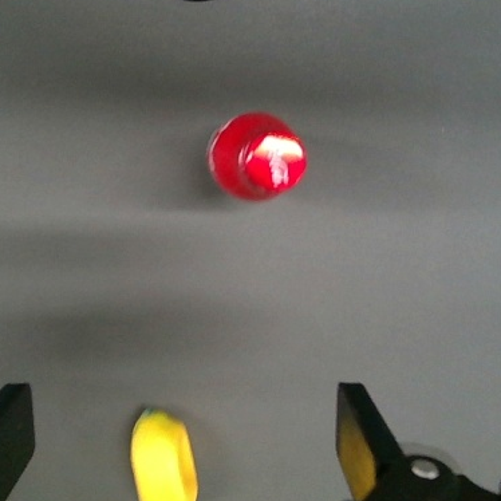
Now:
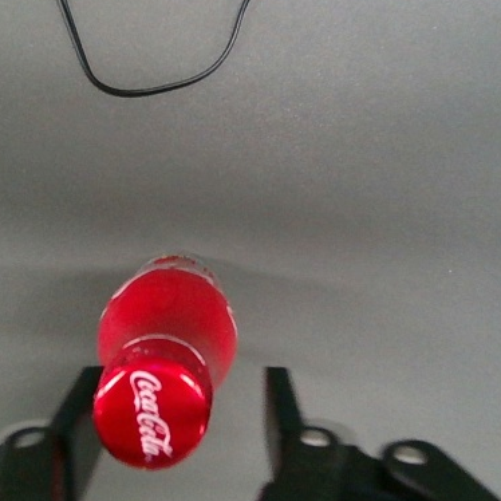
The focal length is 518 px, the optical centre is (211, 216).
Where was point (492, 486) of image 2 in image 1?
[471, 288]
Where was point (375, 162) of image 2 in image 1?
[387, 47]
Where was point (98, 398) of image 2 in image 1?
moved
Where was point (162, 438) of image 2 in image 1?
[284, 169]
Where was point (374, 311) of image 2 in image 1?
[386, 162]
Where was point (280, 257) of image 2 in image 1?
[316, 123]
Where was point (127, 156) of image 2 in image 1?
[198, 48]
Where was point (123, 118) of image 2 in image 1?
[194, 18]
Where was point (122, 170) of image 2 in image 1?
[195, 59]
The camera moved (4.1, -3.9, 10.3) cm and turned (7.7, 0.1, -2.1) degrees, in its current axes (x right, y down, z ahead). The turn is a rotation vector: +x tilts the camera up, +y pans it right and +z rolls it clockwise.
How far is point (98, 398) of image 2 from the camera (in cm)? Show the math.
Match in image 1: it moved, so can't triangulate
Depth ≈ 11.5 cm
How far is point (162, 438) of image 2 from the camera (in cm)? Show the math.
Match in image 1: (284, 169)
Lens distortion: small
Without the rotation = (284, 169) rotated by (-7.7, -0.1, 2.1) degrees = (283, 241)
Parallax in y = 241 - 438 = -197 px
Pixels from centre = 241 - 216 = 25 px
Depth = (focal length · move down - pixels from centre · move ahead) / parallax = (518 · (-3.9) - 25 · 10.3) / (-197) = (-2020.2 - 257.5) / (-197) = -2277.7 / (-197) = 11.6 cm
